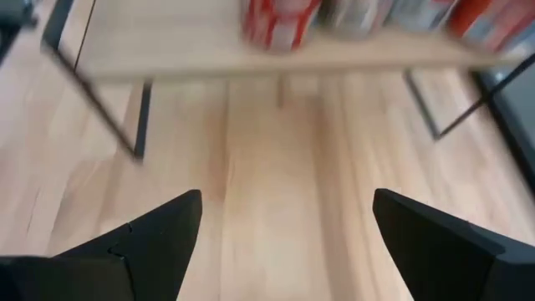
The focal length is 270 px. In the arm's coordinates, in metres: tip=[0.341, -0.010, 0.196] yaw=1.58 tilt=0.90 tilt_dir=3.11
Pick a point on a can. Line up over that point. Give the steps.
Can: at (277, 20)
Going straight down, the gripper lands at: (266, 267)
Error right in the image ≈ -0.001 m
Error up in the image ≈ 0.157 m
Image right, in the arm's axes = (cos(yaw), sin(yaw)) = (cos(1.58), sin(1.58)) = (-0.009, 1.000)
Image up, in the arm's axes = (-sin(yaw), cos(yaw)) = (-1.000, -0.009)
Move = error right × image right + error up × image up = -0.001 × (-0.009, 1.000) + 0.157 × (-1.000, -0.009) = (-0.157, -0.002) m
Target = tip + move = (0.341, -0.010) + (-0.157, -0.002) = (0.184, -0.012) m
Length of the move = √((-0.157)² + (-0.002)²) = 0.157 m
Already lined up (within 0.02 m)? 0.157 ≥ 0.02, so no
